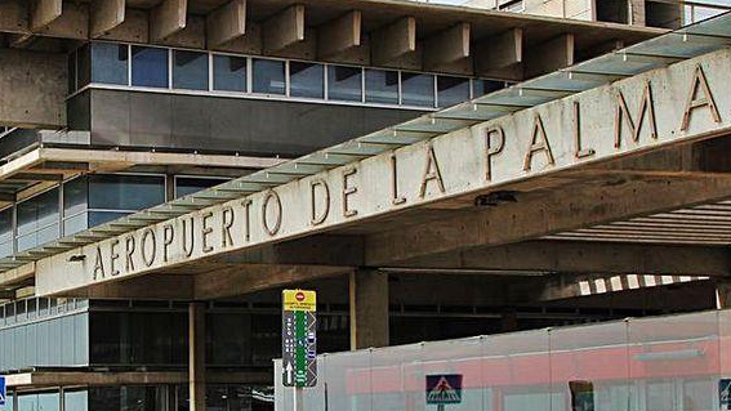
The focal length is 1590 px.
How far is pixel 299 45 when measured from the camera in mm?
50329

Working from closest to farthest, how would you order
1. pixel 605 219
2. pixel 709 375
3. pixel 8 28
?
pixel 709 375 < pixel 605 219 < pixel 8 28

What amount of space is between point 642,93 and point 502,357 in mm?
5547

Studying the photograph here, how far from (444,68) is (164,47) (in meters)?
10.0

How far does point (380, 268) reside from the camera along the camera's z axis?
3901 cm

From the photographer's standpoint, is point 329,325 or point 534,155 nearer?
point 534,155

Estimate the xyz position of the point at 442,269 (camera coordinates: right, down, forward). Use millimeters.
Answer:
(1931, 1624, 40320)

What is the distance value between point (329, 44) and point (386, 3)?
227cm

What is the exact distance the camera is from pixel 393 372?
30272 mm

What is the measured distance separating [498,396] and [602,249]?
13.5m

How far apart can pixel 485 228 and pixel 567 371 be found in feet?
30.2

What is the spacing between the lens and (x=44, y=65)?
47848 mm

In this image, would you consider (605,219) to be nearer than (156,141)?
Yes

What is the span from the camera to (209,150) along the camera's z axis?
1912 inches

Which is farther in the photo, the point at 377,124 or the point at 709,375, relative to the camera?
the point at 377,124

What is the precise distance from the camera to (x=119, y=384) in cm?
4863

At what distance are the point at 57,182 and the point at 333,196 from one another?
19.1 meters

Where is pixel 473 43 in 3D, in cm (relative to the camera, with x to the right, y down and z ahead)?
(362, -547, 5449)

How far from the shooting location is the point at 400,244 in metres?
37.6

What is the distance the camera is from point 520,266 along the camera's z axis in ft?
129

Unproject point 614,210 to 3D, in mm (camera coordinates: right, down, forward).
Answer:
(4755, 109, 31198)

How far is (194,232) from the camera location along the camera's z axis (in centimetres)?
3732

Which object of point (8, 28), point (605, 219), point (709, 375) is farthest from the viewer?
point (8, 28)
